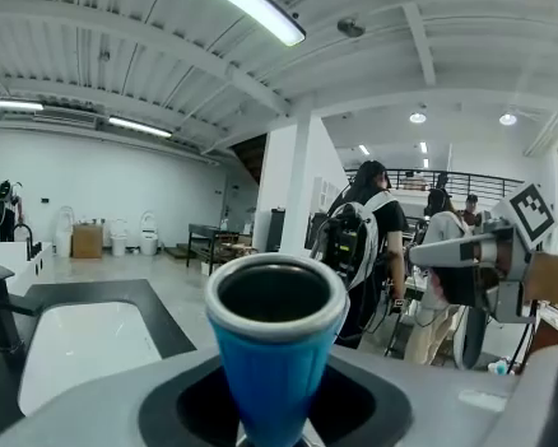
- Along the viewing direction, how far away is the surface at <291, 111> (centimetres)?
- 271.2 cm
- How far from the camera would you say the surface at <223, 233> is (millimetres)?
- 3018 mm
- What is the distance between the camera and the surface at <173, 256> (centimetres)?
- 402.1 cm
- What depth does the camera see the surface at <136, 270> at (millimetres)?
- 2766 mm
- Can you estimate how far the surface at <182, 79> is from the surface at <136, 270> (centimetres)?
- 311.1 cm
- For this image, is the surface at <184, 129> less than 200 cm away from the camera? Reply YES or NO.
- NO
